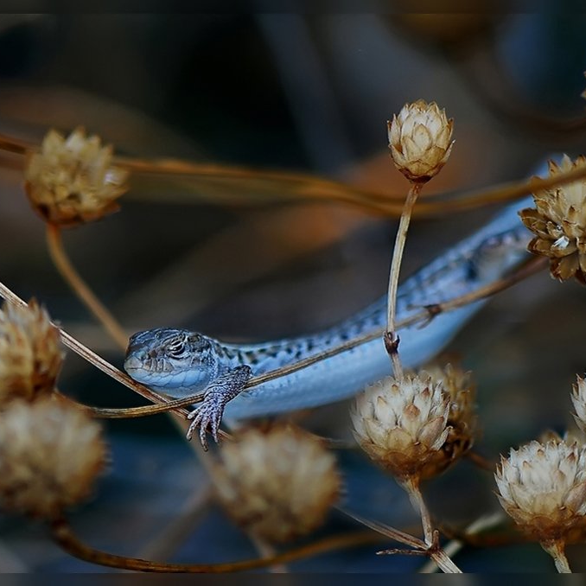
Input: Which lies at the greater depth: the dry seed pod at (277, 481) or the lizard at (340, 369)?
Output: the lizard
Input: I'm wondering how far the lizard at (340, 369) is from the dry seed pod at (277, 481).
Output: 5.1 centimeters
